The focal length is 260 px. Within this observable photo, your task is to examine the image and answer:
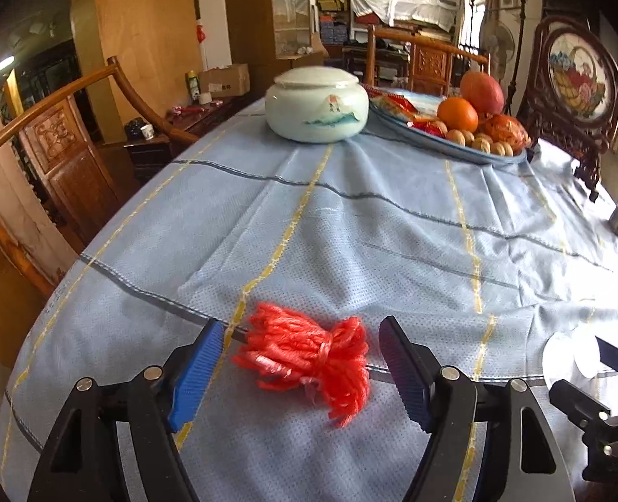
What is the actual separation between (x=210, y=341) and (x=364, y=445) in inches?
3.67

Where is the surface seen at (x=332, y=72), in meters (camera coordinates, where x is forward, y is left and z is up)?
(0.270, -0.032, 0.227)

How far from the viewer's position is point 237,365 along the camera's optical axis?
0.129 metres

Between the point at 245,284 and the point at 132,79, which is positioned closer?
the point at 245,284

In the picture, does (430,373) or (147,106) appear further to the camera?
(147,106)

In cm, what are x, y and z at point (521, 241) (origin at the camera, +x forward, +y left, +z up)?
(19.7, -21.7, 1.1)

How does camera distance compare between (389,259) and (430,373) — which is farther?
(389,259)

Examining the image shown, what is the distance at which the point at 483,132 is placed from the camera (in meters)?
0.324

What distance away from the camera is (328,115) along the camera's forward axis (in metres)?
0.266

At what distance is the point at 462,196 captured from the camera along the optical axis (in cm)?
24.2

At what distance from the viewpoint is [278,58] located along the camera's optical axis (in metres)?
1.676

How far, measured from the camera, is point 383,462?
9.4 cm

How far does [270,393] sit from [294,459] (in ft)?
0.129

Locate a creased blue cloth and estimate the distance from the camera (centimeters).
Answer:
[385, 247], 19.2 centimeters

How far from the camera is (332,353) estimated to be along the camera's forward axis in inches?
4.67

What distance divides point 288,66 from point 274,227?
2.114 meters

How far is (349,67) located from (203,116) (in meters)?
2.502

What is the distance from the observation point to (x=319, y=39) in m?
2.971

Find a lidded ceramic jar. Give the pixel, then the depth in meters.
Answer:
(315,108), 0.262 meters
